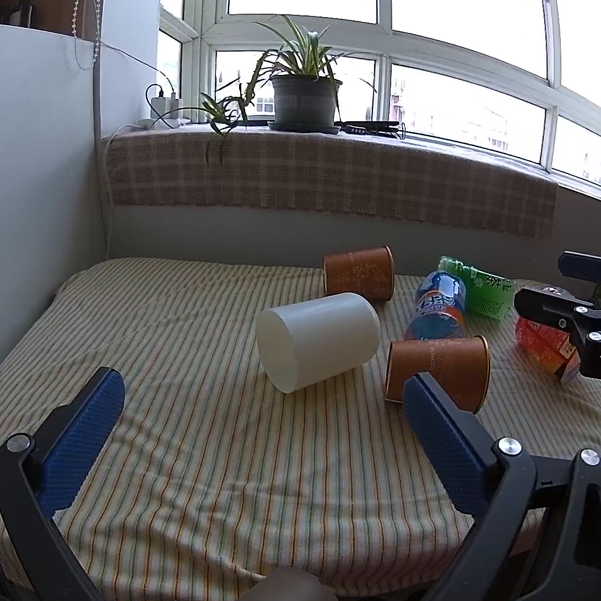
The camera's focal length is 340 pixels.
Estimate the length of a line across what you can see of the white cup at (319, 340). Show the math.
True span ≈ 6.6 cm
Edge pixels: (311, 300), (327, 378)
Span in the image = √((327 − 311)² + (378 − 300)²) = 80 px
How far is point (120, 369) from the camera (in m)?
0.29
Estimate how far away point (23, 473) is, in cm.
5.2
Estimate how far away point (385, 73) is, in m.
1.07
